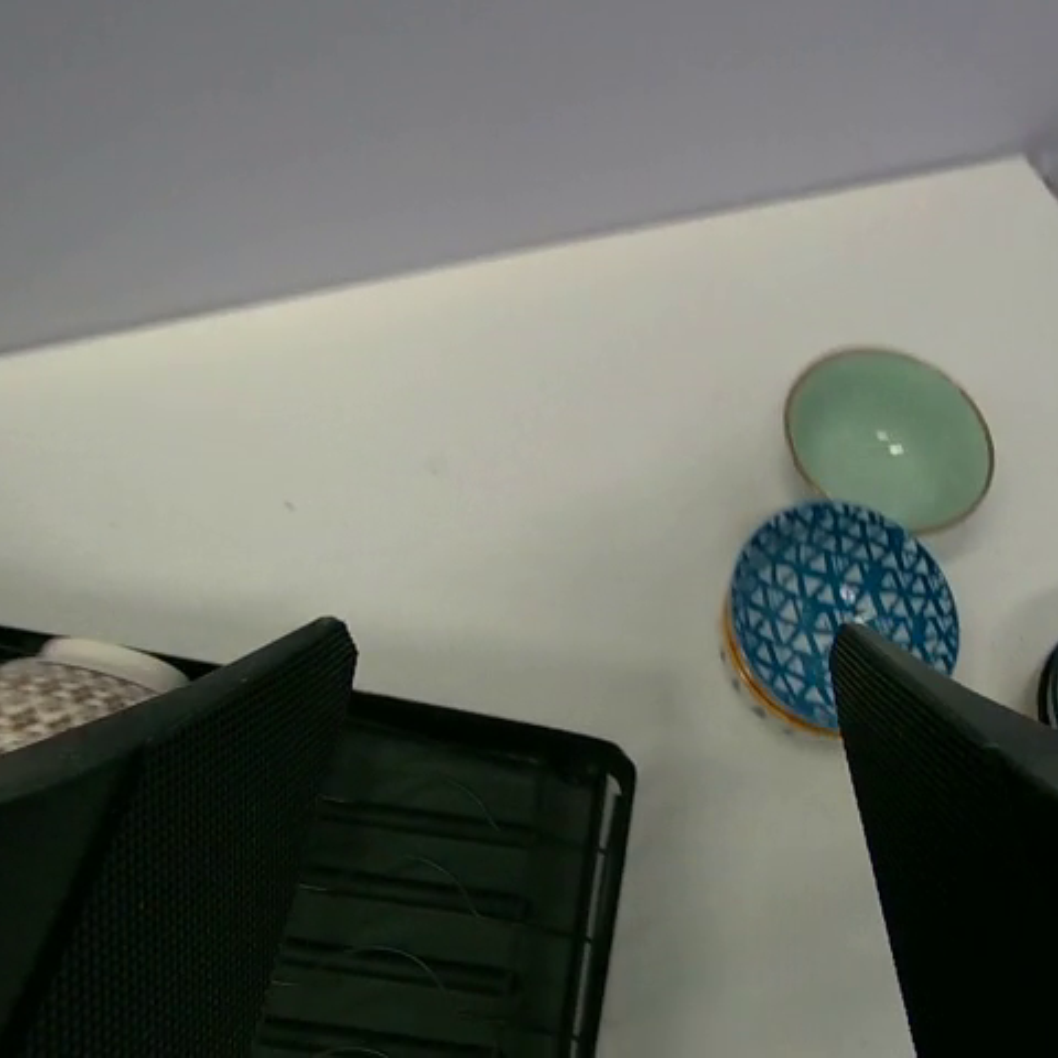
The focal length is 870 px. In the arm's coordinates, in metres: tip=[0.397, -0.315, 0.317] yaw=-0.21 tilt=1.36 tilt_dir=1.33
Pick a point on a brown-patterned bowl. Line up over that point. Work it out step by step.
Brown-patterned bowl: at (20, 702)
Spot straight below the gripper: (524, 848)
Error right in the picture: about -0.171 m
Error up in the picture: about 0.024 m
Picture right, in the arm's axes = (cos(yaw), sin(yaw)) = (cos(-0.21), sin(-0.21)) = (0.978, -0.208)
Picture up, in the arm's axes = (-sin(yaw), cos(yaw)) = (0.208, 0.978)
Move = error right * picture right + error up * picture up = -0.171 * (0.978, -0.208) + 0.024 * (0.208, 0.978) = (-0.162, 0.059) m
New position = tip + move = (0.397, -0.315) + (-0.162, 0.059) = (0.235, -0.256) m
Distance to move = sqrt((-0.162)^2 + 0.059^2) = 0.172 m
Lined up already (within 0.02 m)? 0.172 >= 0.02, so no
